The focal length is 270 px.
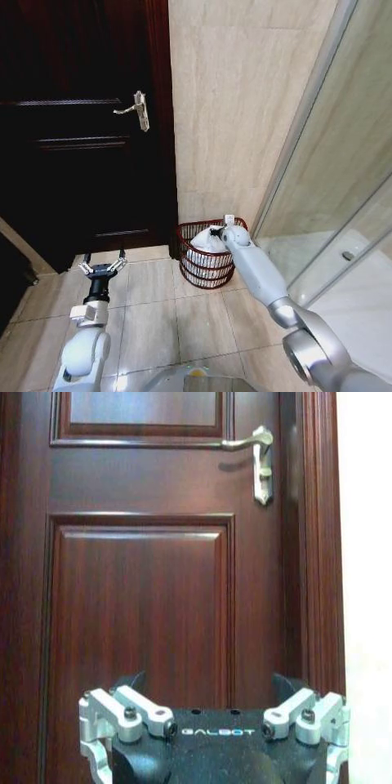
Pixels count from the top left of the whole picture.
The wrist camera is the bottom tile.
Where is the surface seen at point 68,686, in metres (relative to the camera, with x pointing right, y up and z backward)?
(-0.294, -0.171, -0.609)

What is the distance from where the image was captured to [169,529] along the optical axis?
63.8cm

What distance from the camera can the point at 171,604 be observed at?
62.5 cm

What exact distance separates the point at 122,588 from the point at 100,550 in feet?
0.287

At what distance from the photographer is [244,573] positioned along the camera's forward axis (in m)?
0.629

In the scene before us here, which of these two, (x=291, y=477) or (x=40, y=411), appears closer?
(x=291, y=477)

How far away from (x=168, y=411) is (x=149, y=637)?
418 millimetres

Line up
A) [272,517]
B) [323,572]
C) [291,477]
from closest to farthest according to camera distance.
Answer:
1. [323,572]
2. [291,477]
3. [272,517]

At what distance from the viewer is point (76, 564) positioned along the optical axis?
628mm

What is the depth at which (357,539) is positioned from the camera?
53.5 centimetres

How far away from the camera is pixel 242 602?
62.4 cm

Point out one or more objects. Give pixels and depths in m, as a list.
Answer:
- door (135, 595): 0.626 m

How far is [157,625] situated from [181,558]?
0.132 metres

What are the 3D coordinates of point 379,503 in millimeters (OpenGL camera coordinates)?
(378, 130, -541)

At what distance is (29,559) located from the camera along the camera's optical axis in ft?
2.053

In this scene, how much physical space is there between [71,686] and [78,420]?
481 millimetres

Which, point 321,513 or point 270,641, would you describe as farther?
point 270,641

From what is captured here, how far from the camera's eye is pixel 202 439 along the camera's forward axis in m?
0.655
